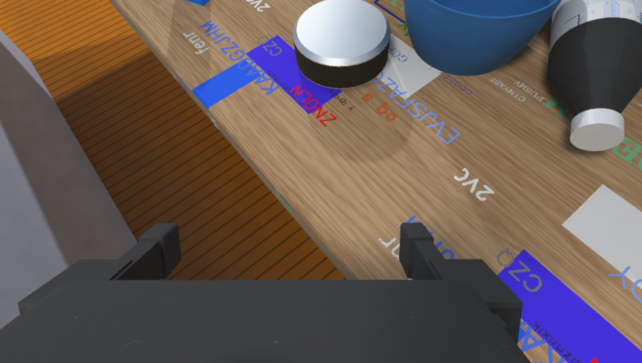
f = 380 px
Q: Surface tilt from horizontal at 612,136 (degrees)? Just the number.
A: 90
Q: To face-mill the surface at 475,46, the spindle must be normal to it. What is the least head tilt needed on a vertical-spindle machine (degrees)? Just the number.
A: 81
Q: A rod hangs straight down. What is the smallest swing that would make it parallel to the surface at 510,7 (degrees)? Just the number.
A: 19
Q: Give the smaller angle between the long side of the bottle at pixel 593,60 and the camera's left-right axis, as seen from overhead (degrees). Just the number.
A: 71
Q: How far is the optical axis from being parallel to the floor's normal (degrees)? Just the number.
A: 29
